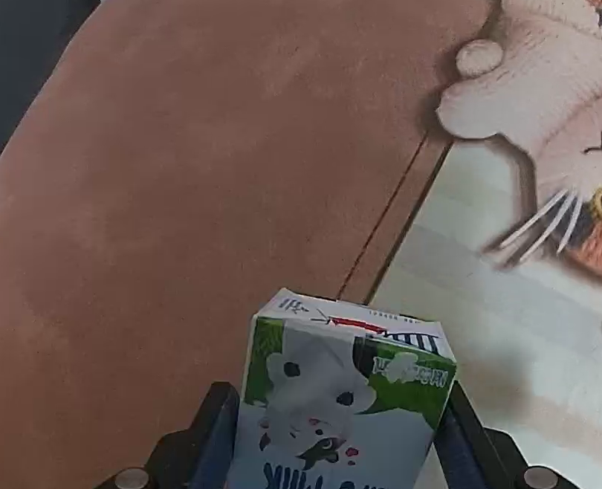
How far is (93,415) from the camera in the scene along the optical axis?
18.1cm

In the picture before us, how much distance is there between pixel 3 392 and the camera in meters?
0.199

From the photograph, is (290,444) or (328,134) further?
(328,134)

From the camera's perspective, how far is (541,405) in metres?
0.137

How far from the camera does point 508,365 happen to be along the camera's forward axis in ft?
0.476

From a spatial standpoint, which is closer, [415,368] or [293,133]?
[415,368]

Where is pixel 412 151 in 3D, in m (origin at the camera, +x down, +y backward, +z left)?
(-0.038, -0.181, -0.045)

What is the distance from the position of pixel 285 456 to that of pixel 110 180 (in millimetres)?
175

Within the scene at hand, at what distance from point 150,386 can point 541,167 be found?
18.4 centimetres

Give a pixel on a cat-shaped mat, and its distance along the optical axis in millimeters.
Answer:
(575, 80), 172 millimeters

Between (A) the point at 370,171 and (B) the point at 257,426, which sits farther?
(A) the point at 370,171

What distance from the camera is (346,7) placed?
0.218 m

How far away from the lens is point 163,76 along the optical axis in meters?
0.234

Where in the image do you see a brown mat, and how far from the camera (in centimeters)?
[197,154], 20.9 centimeters

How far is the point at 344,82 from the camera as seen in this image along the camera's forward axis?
201mm

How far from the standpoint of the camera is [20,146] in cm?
25.4

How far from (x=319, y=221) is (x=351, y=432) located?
101 mm

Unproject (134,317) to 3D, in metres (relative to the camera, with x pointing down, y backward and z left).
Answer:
(0.031, -0.190, 0.074)
